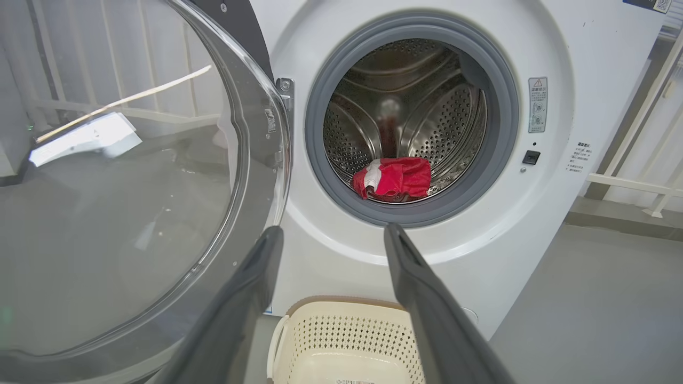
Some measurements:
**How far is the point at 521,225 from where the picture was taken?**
42.2 centimeters

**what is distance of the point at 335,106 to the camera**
66.0 centimeters

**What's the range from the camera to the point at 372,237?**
47.7 centimeters

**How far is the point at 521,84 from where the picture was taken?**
34.6 centimeters

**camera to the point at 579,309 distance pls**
69.1 centimeters

